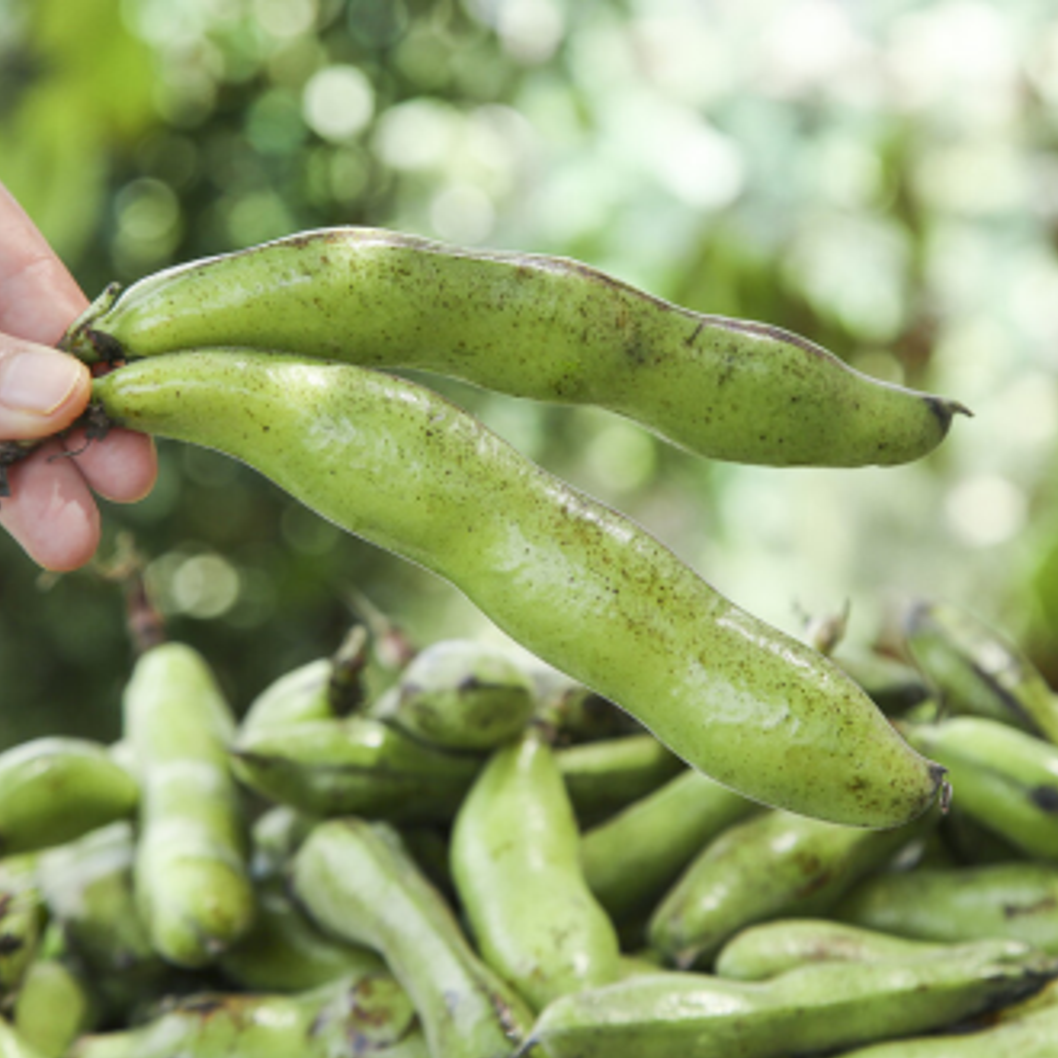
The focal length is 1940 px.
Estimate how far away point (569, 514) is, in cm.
30.4
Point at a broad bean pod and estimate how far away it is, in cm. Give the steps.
Pixel: (527, 344)
Edges: (97, 299), (963, 408)
Span in pixels = sqrt((963 - 97)^2 + (408 - 299)^2) = 873 px
Physical span: about 14.0 cm
Depth = focal length * physical span / span in pixels = 1940 * 14.0 / 873 = 31.1 cm
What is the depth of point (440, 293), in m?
0.306
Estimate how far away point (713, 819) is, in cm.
40.4
